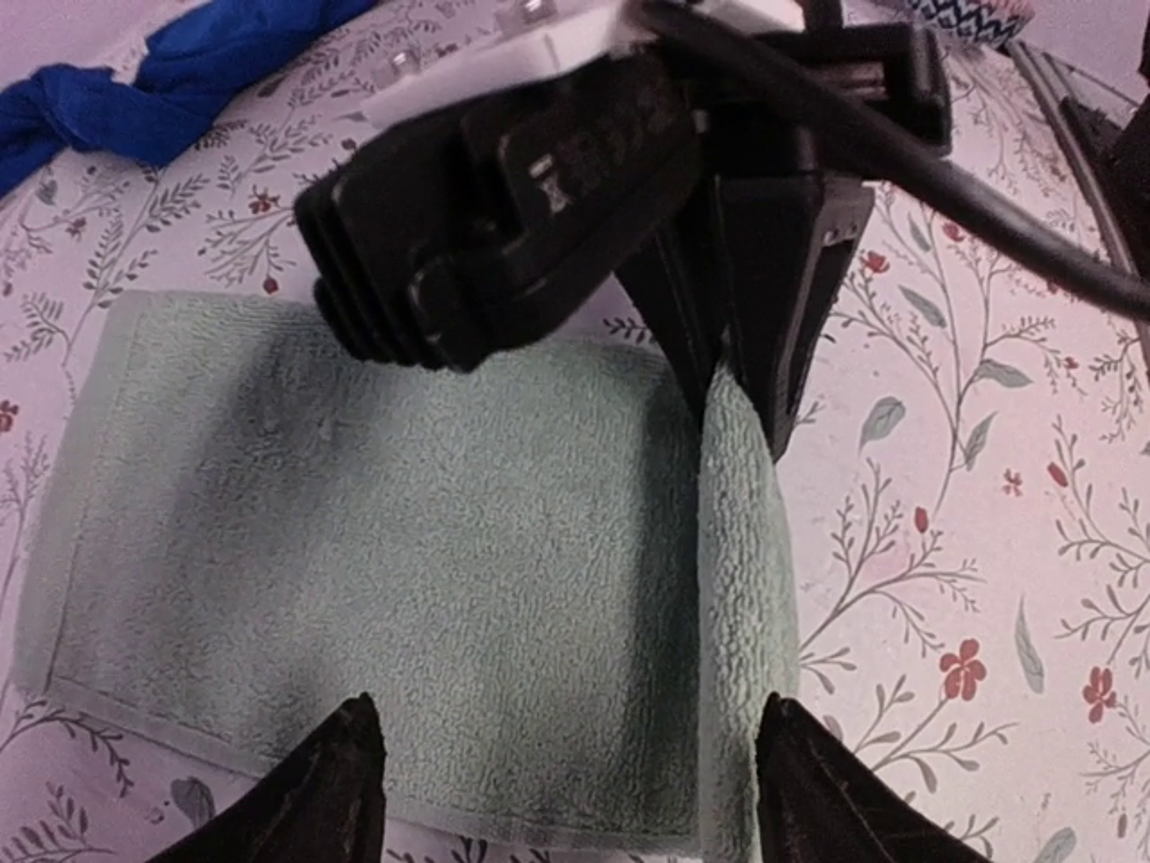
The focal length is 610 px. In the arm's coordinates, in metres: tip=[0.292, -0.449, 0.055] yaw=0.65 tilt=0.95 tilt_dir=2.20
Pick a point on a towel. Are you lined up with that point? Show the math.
Towel: pixel (284, 525)
Going straight down, the gripper lands at: (567, 733)
Error right in the image ~ -0.077 m
Error up in the image ~ 0.049 m
Image right, in the arm's axes = (cos(yaw), sin(yaw)) = (cos(0.65), sin(0.65)) = (0.796, 0.605)
Image up, in the arm's axes = (-sin(yaw), cos(yaw)) = (-0.605, 0.796)
Move = error right * image right + error up * image up = -0.077 * (0.796, 0.605) + 0.049 * (-0.605, 0.796) = (-0.091, -0.008) m
Target = tip + move = (0.292, -0.449) + (-0.091, -0.008) = (0.201, -0.457) m
Distance to move = sqrt((-0.091)**2 + (-0.008)**2) = 0.091 m
Lined up (within 0.02 m)? 0.091 >= 0.02, so no
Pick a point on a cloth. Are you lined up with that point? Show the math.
Cloth: pixel (218, 49)
Going straight down, the gripper lands at: (567, 733)
Error right in the image ~ -0.182 m
Error up in the image ~ 0.286 m
Image right, in the arm's axes = (cos(yaw), sin(yaw)) = (cos(0.65), sin(0.65)) = (0.796, 0.605)
Image up, in the arm's axes = (-sin(yaw), cos(yaw)) = (-0.605, 0.796)
Move = error right * image right + error up * image up = -0.182 * (0.796, 0.605) + 0.286 * (-0.605, 0.796) = (-0.318, 0.118) m
Target = tip + move = (0.292, -0.449) + (-0.318, 0.118) = (-0.026, -0.331) m
Distance to move = sqrt((-0.318)**2 + 0.118**2) = 0.339 m
Lined up (within 0.02 m)? 0.339 >= 0.02, so no
